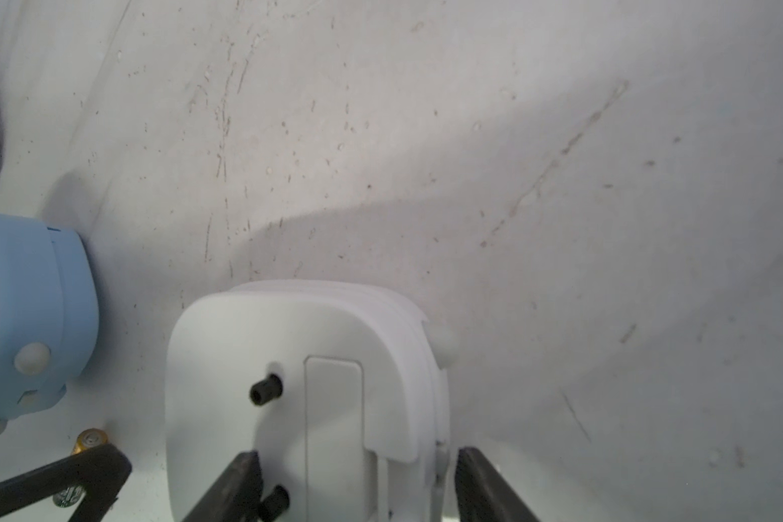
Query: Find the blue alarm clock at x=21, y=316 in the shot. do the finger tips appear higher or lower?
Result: Lower.
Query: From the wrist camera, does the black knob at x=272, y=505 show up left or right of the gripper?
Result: Left.
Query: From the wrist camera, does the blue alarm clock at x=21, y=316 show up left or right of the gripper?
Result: Left.
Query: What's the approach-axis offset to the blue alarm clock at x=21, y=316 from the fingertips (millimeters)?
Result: Approx. 68 millimeters.
